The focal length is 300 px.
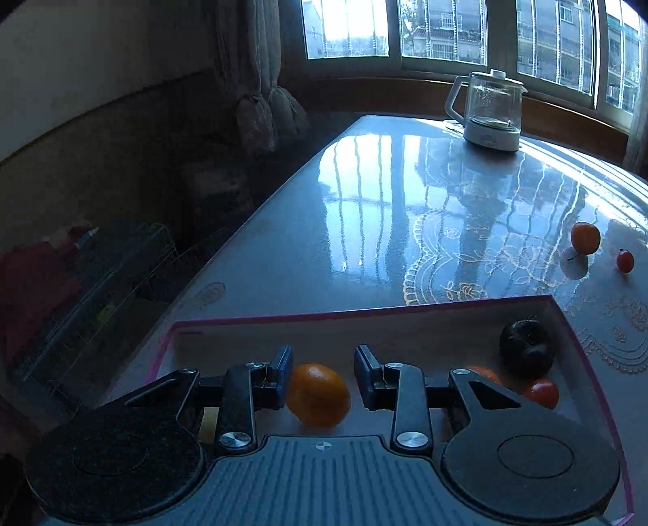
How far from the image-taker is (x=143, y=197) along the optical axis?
4.215ft

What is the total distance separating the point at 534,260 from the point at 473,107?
44.2 cm

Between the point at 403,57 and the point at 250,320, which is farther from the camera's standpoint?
the point at 403,57

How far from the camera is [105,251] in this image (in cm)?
88.2

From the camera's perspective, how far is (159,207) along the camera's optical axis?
139.3 centimetres

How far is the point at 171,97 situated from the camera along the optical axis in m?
1.245

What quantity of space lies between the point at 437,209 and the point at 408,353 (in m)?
0.222

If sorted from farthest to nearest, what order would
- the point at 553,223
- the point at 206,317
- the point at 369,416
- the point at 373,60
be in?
the point at 373,60
the point at 553,223
the point at 206,317
the point at 369,416

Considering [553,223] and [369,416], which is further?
[553,223]

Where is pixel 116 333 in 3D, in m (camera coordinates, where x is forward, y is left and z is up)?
(1.087, 0.911, -0.233)

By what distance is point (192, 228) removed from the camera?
1575 millimetres

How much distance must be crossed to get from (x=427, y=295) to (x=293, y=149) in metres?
1.270

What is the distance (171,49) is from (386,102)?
1.185 m

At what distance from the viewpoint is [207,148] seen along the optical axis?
125.1 cm

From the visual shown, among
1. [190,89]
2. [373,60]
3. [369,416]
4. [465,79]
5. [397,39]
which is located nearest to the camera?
[369,416]

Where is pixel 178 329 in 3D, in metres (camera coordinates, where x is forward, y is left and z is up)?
(0.206, 0.108, -0.037)

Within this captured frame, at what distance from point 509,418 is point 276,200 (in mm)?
393

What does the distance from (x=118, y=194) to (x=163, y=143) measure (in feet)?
1.230

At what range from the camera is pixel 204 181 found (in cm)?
134.4

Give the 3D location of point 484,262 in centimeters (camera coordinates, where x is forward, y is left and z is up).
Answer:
(27.4, -16.2, 1.8)

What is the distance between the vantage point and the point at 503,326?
0.201 metres

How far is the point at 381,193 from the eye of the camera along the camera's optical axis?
1.301 ft

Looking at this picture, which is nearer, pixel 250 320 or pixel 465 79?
pixel 250 320
